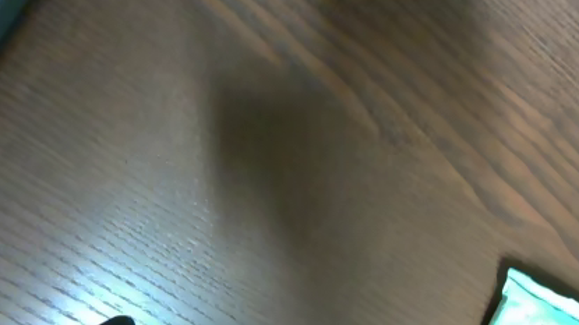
Measured from the camera, the point at x=553, y=211 is 26 centimetres away.
The camera's distance to the point at x=43, y=322 comes out to 22 centimetres.
Straight-line distance, the point at x=430, y=156 to the point at x=35, y=115: 19 centimetres.
Seen from the camera, the point at x=562, y=269 lies at a depth of 26 centimetres.
When the point at x=568, y=195 and the point at x=35, y=115 are compared by distance to the camera, the closer is the point at x=35, y=115.
Relative to the camera, the point at x=81, y=41 sits at a depth of 23 centimetres.
The point at x=430, y=156 is at a depth of 25 centimetres.
